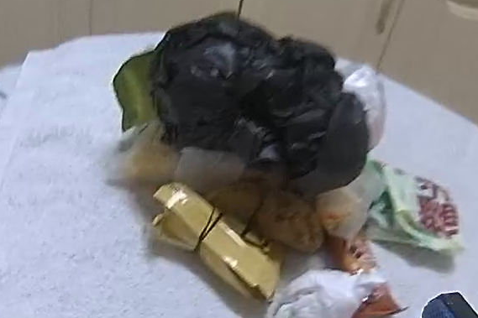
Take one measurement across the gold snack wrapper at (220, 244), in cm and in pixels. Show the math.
True size ≈ 8.6 cm
Endpoints: (155, 199), (277, 283)
Size in the image = √((277 − 155)² + (283 − 199)²) = 148 px
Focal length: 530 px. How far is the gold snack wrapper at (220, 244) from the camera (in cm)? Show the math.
Depth = focal length × true size / size in the image = 530 × 8.6 / 148 = 30.8 cm
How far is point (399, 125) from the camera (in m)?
0.488
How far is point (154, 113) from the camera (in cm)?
32.5
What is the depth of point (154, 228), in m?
0.346
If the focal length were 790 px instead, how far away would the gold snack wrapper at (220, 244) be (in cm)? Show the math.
Depth = focal length × true size / size in the image = 790 × 8.6 / 148 = 45.9 cm
